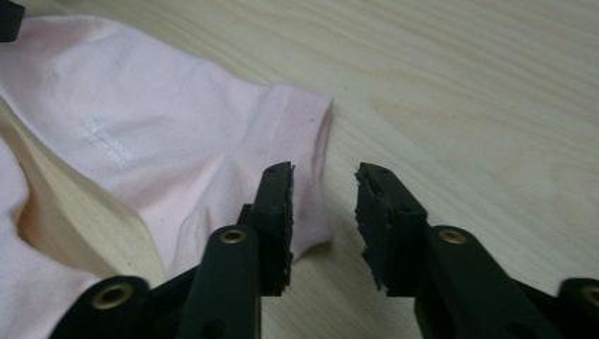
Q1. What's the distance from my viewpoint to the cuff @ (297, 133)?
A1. 12.0 centimeters from the camera.

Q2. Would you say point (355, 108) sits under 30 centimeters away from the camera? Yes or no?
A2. yes

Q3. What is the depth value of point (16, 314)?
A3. It's 9.0 centimeters away.

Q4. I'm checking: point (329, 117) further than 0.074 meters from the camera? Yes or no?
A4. yes

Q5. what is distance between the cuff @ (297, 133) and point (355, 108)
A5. Estimated: 3.7 centimeters.

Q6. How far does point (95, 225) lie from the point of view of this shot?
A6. Point (95, 225) sits about 12.9 centimeters away.

